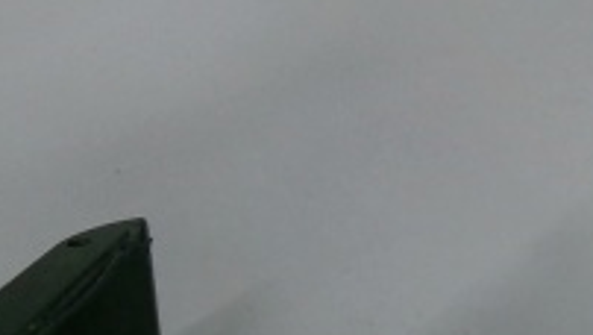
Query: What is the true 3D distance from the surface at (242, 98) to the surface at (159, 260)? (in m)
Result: roughly 0.043 m
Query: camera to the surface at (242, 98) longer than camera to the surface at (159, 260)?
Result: yes
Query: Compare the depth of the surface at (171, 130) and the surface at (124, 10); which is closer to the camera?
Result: the surface at (171, 130)
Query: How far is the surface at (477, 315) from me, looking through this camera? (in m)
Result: roughly 0.117 m
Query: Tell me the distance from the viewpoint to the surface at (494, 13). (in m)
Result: roughly 0.164 m
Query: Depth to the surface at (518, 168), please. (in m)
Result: roughly 0.136 m
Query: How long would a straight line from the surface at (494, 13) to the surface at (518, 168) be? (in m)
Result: roughly 0.049 m
